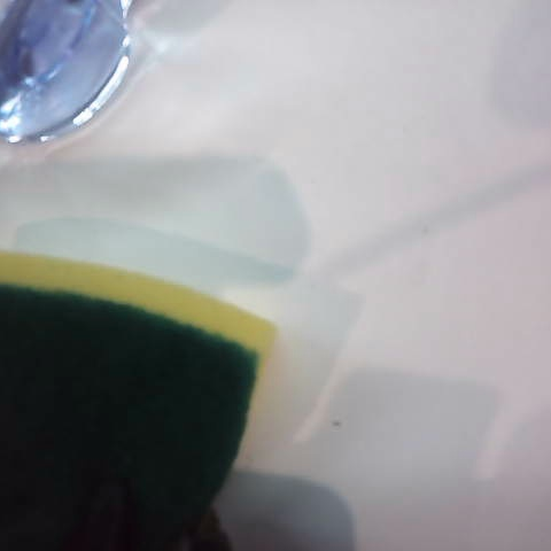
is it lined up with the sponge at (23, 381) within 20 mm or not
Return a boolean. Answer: false
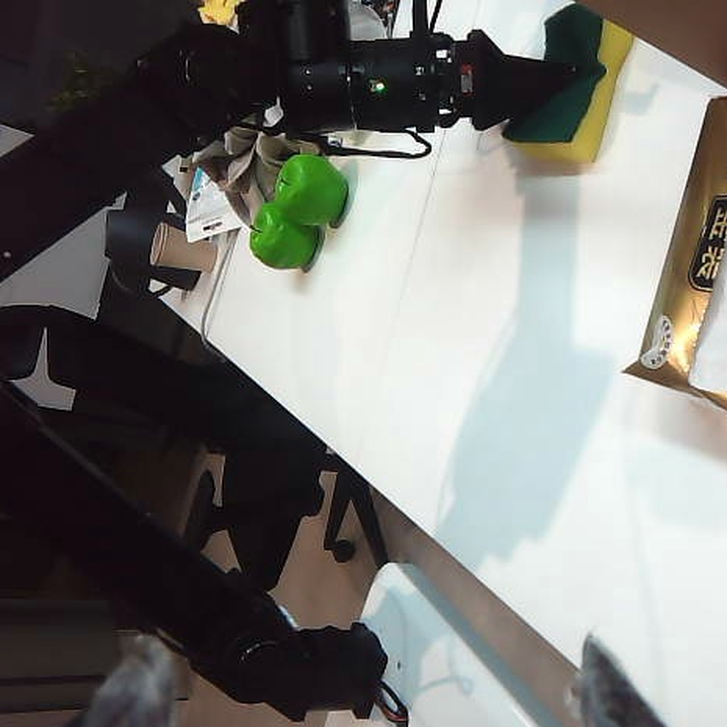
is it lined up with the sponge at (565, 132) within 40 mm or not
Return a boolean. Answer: false
